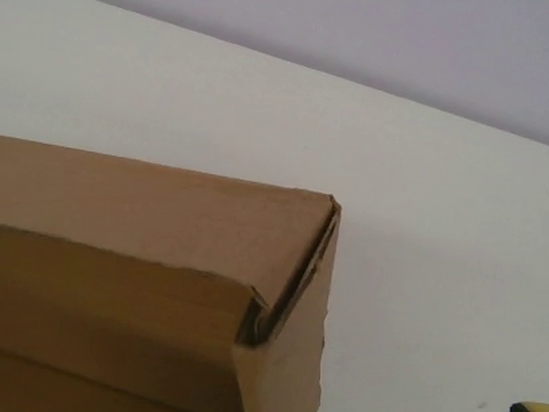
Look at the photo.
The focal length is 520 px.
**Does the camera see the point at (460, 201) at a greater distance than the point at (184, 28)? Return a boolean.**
False

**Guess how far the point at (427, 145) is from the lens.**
17.9 inches

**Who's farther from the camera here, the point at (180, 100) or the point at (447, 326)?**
The point at (180, 100)

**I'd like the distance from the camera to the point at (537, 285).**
14.7 inches

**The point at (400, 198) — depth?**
16.1 inches

